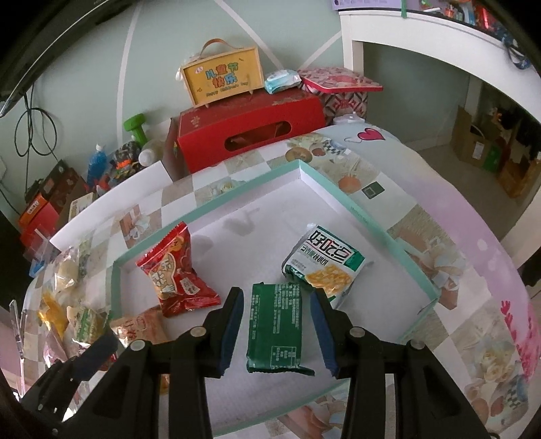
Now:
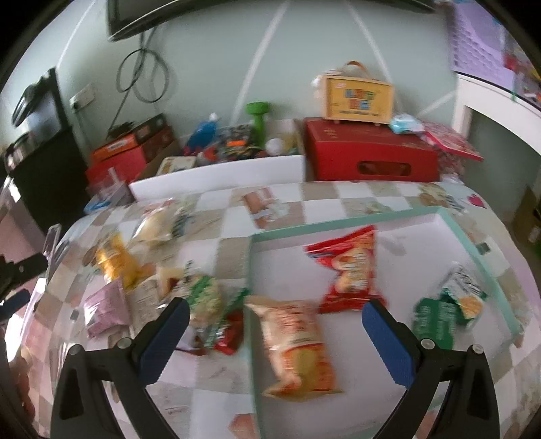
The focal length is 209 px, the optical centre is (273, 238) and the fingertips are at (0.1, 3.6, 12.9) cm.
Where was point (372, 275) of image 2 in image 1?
[181, 277]
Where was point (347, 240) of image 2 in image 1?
[165, 246]
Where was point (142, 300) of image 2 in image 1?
[70, 338]
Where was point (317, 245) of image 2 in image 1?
[143, 259]
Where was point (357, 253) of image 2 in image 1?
[164, 259]
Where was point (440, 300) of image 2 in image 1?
[284, 280]
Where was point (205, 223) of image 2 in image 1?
[97, 257]
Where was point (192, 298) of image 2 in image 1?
[82, 329]
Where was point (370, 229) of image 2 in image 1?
[181, 228]
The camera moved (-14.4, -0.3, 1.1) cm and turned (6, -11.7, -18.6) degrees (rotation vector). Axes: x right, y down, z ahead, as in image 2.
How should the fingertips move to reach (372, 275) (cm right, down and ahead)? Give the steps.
In image 1: (181, 277)
Lens distortion: too large to triangulate
Estimated depth ≈ 16.7 cm
Right of the camera ≈ 8.7 cm
Down from the camera ≈ 3.3 cm
Offset = (right, down, depth) − fingertips = (8.7, 3.3, 16.7) − (0.1, 3.6, 12.9) = (8.6, -0.3, 3.8) cm
Between the fingers? no
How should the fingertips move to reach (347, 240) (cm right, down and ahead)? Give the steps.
In image 1: (165, 246)
Lens distortion: too large to triangulate
Estimated depth ≈ 19.5 cm
Right of the camera ≈ 7.1 cm
Down from the camera ≈ 0.2 cm
Offset = (right, down, depth) − fingertips = (7.1, 0.2, 19.5) − (0.1, 3.6, 12.9) = (7.0, -3.4, 6.6) cm
Between the fingers? no
